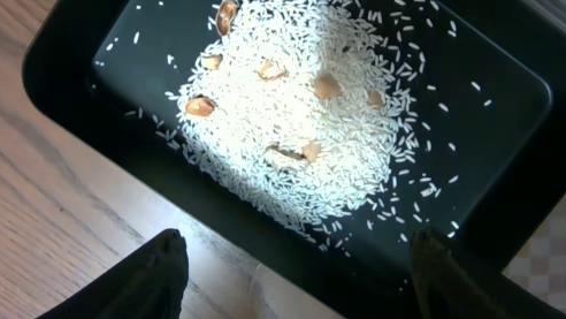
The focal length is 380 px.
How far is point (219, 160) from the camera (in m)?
0.24
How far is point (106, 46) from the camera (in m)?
0.23
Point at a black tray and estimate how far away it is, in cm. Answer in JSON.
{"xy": [548, 149], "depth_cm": 22.0}
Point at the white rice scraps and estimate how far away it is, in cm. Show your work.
Position in the image: (305, 127)
Endpoints: (214, 42), (390, 172)
Apparent size = √((390 − 214)² + (172 − 42)²) = 219 px
True size ≈ 13.5 cm
Distance from the camera = focal length × true size ÷ apparent size = 380 × 13.5 ÷ 219 = 23.4 cm
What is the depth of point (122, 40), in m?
0.23
